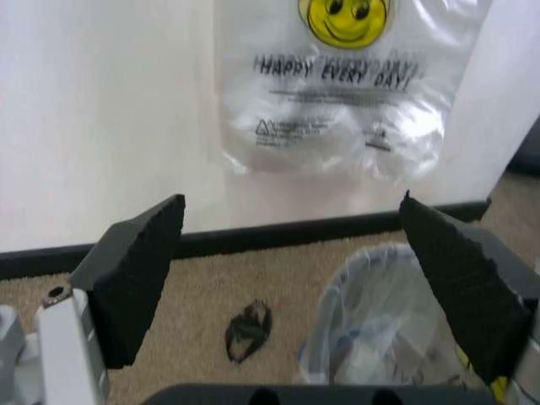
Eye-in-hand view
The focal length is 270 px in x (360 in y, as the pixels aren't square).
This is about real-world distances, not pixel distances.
How much is the distance from the spot at 229,282 to the spot at 341,205?
Answer: About 263 millimetres.
If you measured from the camera, would the spot at 117,252 or the bag-covered bin at 380,324 be closer?
Answer: The spot at 117,252.
